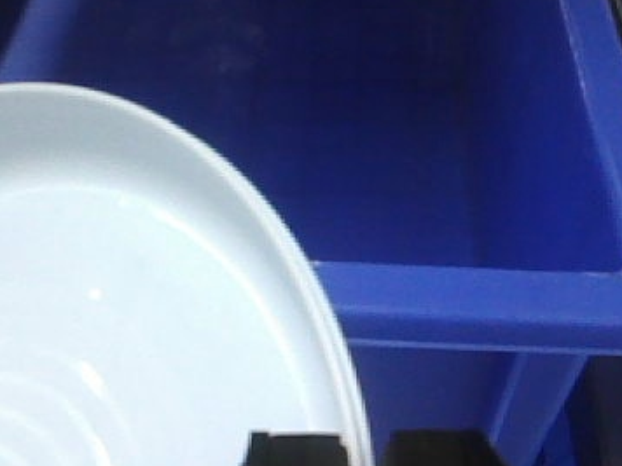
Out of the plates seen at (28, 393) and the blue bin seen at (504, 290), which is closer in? It's the plates.
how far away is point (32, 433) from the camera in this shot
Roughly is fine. 15 centimeters from the camera.
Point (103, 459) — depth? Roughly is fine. It's about 15 centimeters away.
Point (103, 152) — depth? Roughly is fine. Around 16 centimeters.
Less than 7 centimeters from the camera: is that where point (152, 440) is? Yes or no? No
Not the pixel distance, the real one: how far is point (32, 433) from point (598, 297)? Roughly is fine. My estimate is 14 centimeters.
